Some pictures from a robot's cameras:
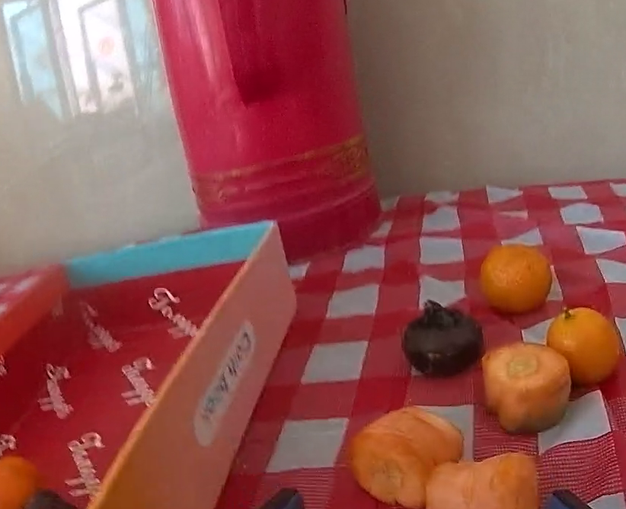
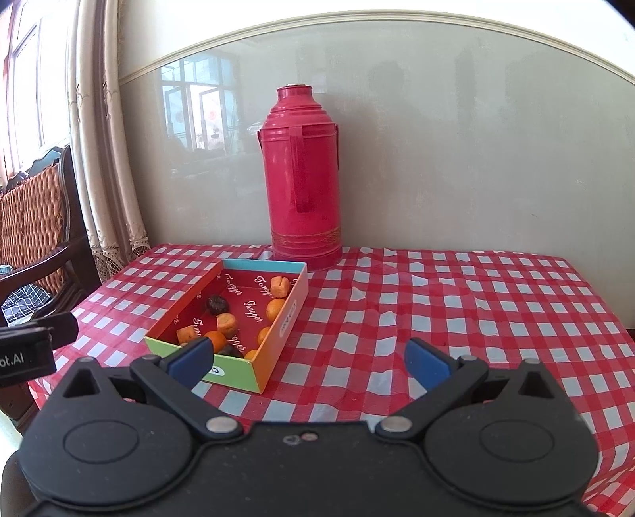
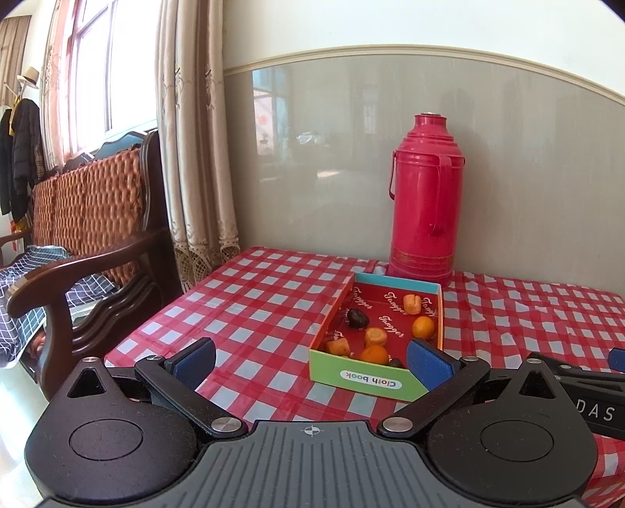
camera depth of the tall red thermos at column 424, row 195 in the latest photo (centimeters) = 52.3
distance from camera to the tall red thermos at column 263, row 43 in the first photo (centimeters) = 37.5
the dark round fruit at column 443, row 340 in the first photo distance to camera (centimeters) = 25.7
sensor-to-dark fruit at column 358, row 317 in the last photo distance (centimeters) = 48.3
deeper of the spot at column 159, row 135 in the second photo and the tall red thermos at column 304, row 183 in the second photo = spot at column 159, row 135 in the second photo
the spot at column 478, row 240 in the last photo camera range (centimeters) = 66.0
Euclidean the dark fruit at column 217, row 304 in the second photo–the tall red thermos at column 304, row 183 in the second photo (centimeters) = 25.9
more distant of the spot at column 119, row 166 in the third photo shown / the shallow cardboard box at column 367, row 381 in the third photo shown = spot at column 119, row 166 in the third photo shown
